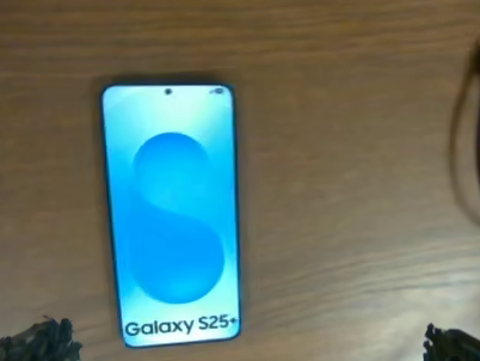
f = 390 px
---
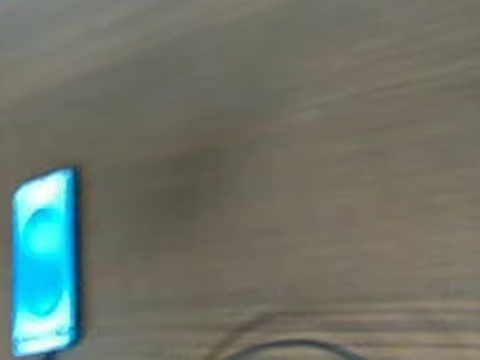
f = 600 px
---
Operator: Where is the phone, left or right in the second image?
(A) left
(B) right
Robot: A
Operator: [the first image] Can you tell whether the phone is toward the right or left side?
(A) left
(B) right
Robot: A
